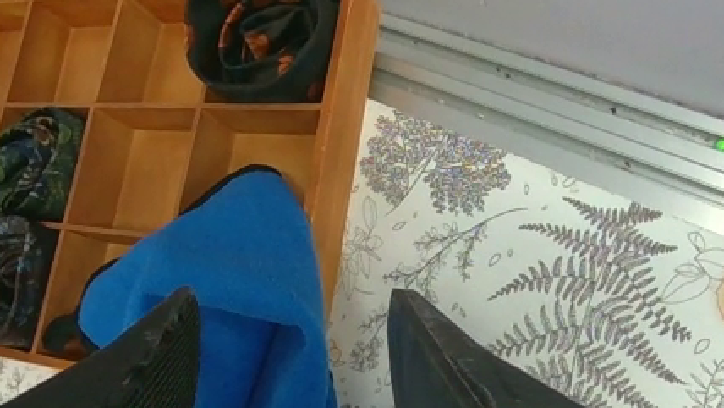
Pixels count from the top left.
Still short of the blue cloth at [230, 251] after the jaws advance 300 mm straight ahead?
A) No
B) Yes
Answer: A)
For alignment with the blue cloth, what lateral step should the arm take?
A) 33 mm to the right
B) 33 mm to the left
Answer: B)
